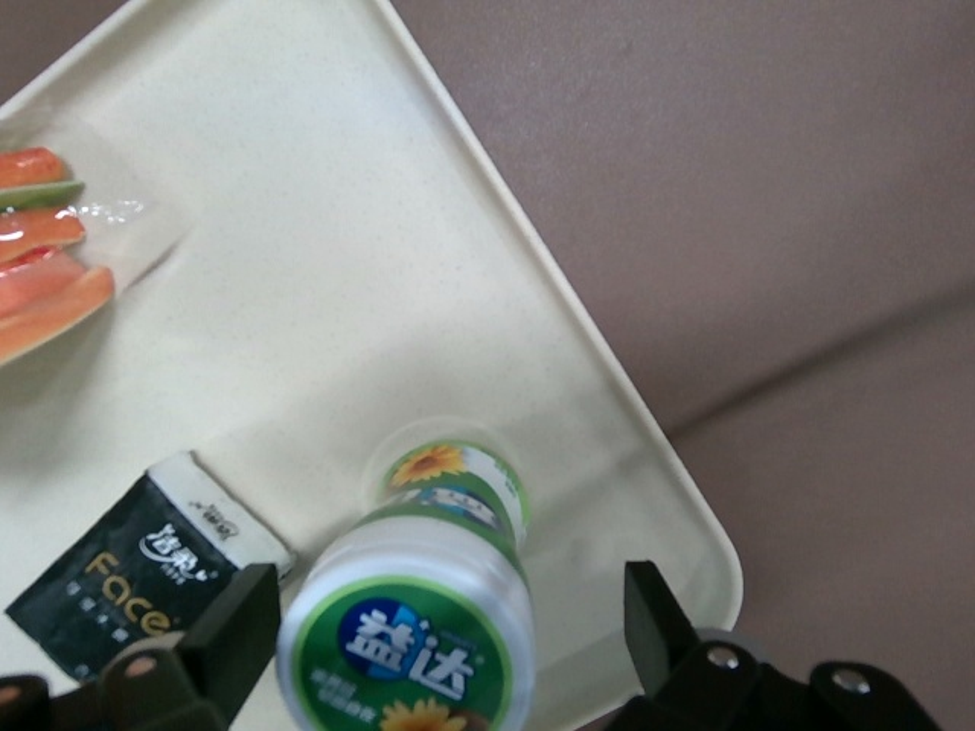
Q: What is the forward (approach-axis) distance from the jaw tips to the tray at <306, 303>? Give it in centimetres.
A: I'd say 4.1 cm.
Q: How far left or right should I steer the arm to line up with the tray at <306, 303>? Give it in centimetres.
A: 5.0 cm to the left.
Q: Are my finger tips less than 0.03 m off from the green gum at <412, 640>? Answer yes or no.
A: no
